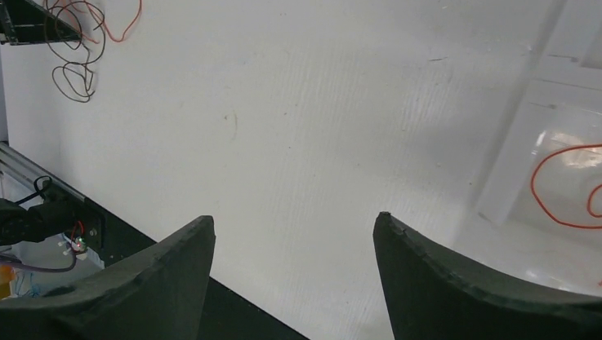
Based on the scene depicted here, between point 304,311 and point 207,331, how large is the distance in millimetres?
197

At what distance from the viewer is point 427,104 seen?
1.030 feet

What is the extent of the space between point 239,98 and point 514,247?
0.318 m

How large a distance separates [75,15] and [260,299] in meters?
0.508

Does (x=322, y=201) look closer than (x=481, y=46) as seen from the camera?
No

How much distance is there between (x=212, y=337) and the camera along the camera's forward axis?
53.3 cm

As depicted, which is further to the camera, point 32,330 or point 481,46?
point 481,46

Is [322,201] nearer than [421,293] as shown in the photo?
No

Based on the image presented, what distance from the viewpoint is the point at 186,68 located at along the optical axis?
44.7cm

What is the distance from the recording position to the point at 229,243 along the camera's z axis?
0.472 metres

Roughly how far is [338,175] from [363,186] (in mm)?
29

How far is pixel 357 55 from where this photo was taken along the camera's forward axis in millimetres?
336

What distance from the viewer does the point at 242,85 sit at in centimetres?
40.9

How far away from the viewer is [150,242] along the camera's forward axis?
0.564 meters

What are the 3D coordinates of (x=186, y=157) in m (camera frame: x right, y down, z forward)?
(-0.158, -0.017, 0.480)

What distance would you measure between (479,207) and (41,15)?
1.923 ft

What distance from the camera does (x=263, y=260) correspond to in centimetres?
44.9

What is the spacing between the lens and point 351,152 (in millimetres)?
359

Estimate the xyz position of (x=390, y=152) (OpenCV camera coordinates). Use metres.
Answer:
(0.086, -0.017, 0.340)

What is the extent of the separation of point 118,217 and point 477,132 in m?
0.562

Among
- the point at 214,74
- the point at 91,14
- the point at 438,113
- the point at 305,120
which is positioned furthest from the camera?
the point at 91,14

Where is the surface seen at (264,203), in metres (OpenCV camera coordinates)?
(-0.046, 0.041, 0.429)

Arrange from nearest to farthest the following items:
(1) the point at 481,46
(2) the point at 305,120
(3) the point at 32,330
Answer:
(3) the point at 32,330 → (1) the point at 481,46 → (2) the point at 305,120
